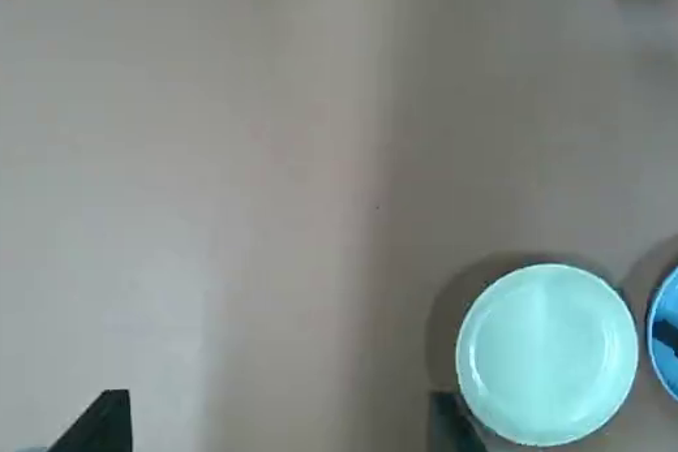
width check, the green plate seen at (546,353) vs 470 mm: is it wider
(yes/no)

No

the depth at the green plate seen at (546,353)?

Roughly 21.8 in

